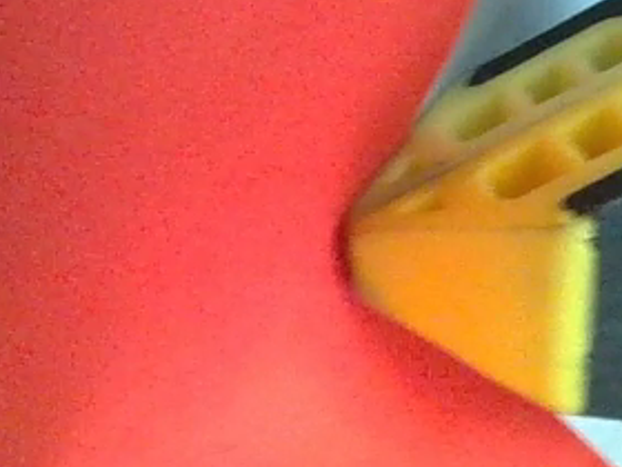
For my depth test, please say which of the spot at pixel (383, 310) and the spot at pixel (394, 454) is the farther object. -> The spot at pixel (394, 454).
For my depth test, please say which of the spot at pixel (278, 252) and the spot at pixel (125, 76) is the farther object. -> The spot at pixel (278, 252).
For my depth test, please say which of the spot at pixel (429, 78) and the spot at pixel (123, 283) is the farther object. -> The spot at pixel (429, 78).
Along the viewing direction, how far away is the spot at pixel (58, 210), in mm? A rough figure will do. -> 97 mm.
Now find how far the spot at pixel (394, 454) is from the spot at pixel (123, 283). In mm, please. A rough figure will do. -> 81 mm.
If you stretched a string from the spot at pixel (125, 76) straight to the spot at pixel (383, 310), how long would it be, in mm? A rough figure will do. -> 59 mm.
